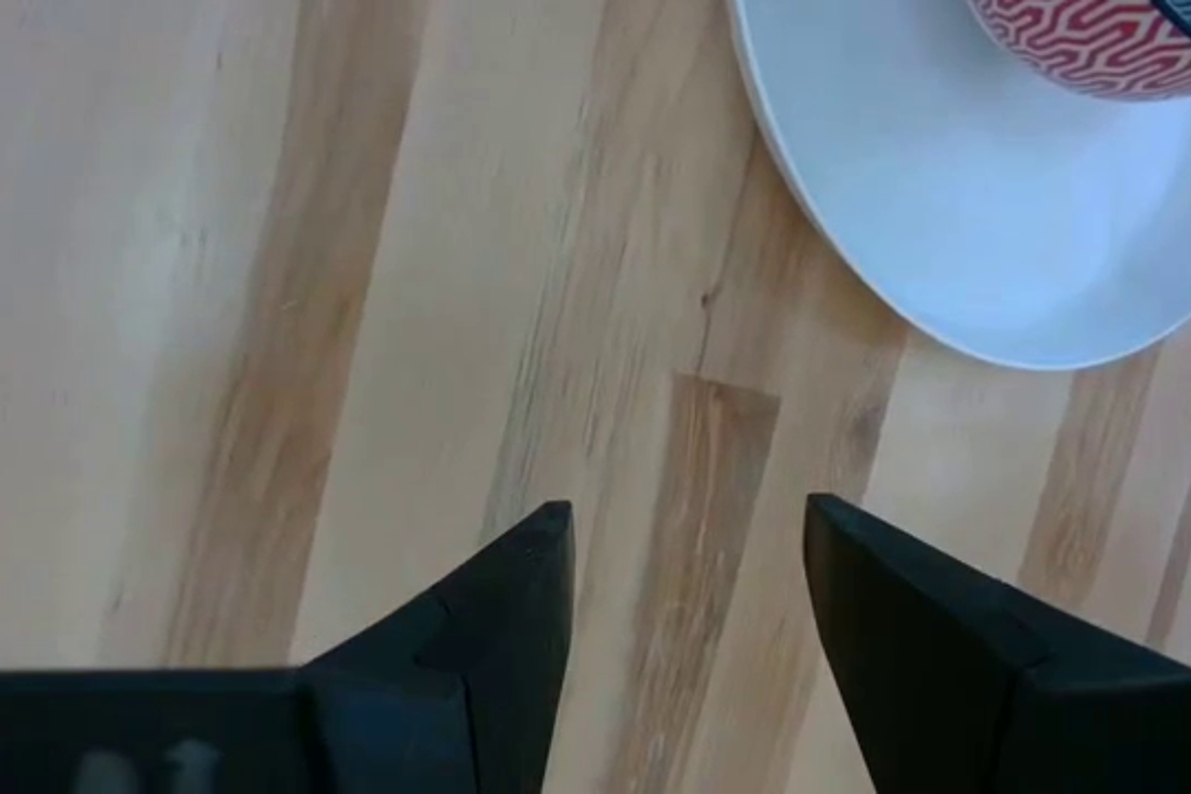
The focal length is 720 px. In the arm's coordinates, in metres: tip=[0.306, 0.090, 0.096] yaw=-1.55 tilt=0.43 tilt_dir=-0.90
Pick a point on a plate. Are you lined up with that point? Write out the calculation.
Plate: at (1046, 217)
Going straight down, the gripper lands at: (536, 441)
Gap right in the picture: about 0.192 m
Gap up in the picture: about 0.072 m
Picture right, in the arm's axes = (cos(yaw), sin(yaw)) = (cos(-1.55), sin(-1.55)) = (0.021, -1.000)
Picture up, in the arm's axes = (-sin(yaw), cos(yaw)) = (1.000, 0.021)
Move = gap right * picture right + gap up * picture up = 0.192 * (0.021, -1.000) + 0.072 * (1.000, 0.021) = (0.076, -0.190) m
New position = tip + move = (0.306, 0.090) + (0.076, -0.190) = (0.382, -0.100) m
Distance to move = sqrt(0.076^2 + (-0.190)^2) = 0.205 m
Lined up (within 0.02 m)? 0.205 >= 0.02, so no
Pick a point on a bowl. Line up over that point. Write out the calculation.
Bowl: at (1134, 51)
Going straight down, the gripper lands at: (536, 441)
Gap right in the picture: about 0.145 m
Gap up in the picture: about 0.102 m
Picture right, in the arm's axes = (cos(yaw), sin(yaw)) = (cos(-1.55), sin(-1.55)) = (0.021, -1.000)
Picture up, in the arm's axes = (-sin(yaw), cos(yaw)) = (1.000, 0.021)
Move = gap right * picture right + gap up * picture up = 0.145 * (0.021, -1.000) + 0.102 * (1.000, 0.021) = (0.105, -0.143) m
New position = tip + move = (0.306, 0.090) + (0.105, -0.143) = (0.411, -0.053) m
Distance to move = sqrt(0.105^2 + (-0.143)^2) = 0.177 m
Lined up already (within 0.02 m)? 0.177 >= 0.02, so no
